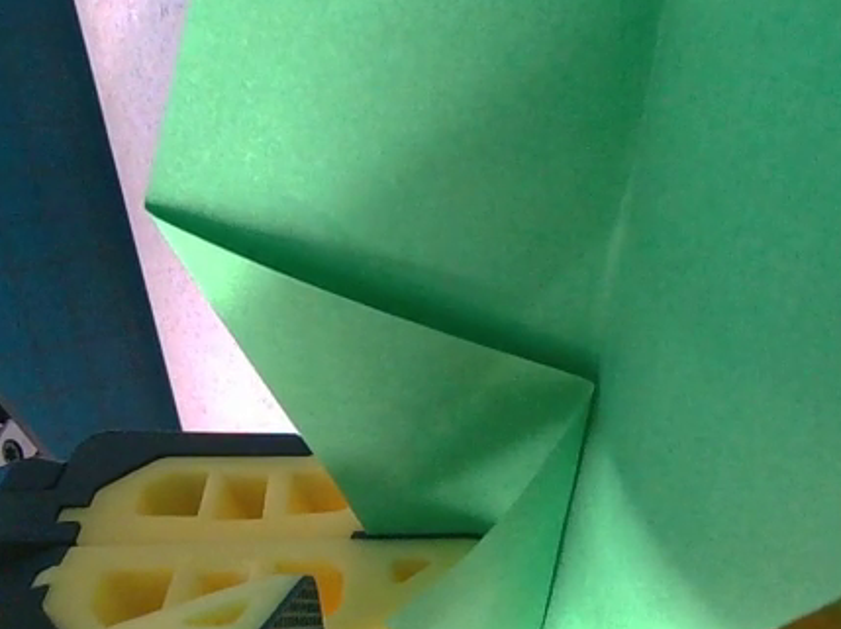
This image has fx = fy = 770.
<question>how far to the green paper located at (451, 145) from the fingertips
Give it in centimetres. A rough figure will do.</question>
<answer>About 6 cm straight-line.</answer>
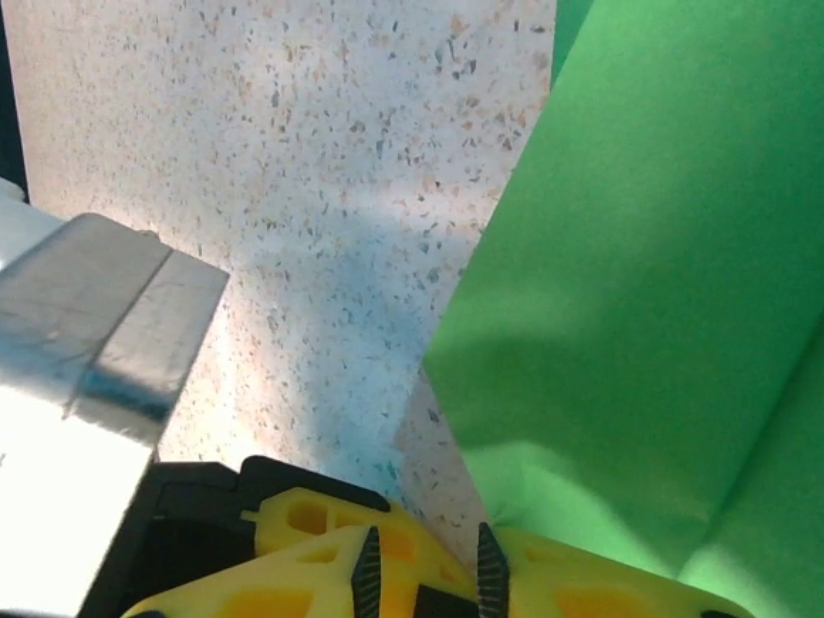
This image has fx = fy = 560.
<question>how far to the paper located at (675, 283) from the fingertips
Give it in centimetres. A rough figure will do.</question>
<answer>About 6 cm straight-line.</answer>
